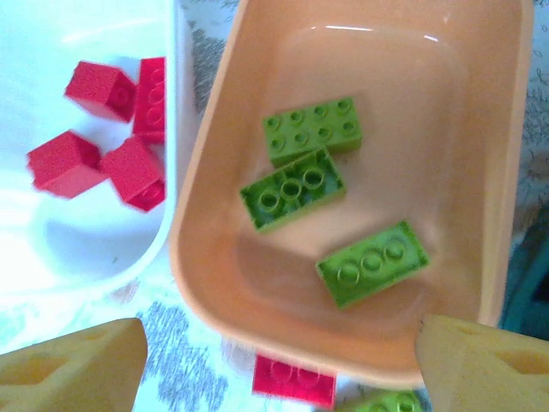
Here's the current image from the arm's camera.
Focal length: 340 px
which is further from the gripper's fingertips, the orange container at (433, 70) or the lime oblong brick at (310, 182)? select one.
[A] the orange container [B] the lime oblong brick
A
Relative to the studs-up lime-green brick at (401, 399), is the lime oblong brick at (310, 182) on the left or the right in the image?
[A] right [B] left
B
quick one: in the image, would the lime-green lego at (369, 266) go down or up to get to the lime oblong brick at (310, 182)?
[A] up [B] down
A
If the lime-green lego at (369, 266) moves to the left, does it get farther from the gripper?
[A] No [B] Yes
A
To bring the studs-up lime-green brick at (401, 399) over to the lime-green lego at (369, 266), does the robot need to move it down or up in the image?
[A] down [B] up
B
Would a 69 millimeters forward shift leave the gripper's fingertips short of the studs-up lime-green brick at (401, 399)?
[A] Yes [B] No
B
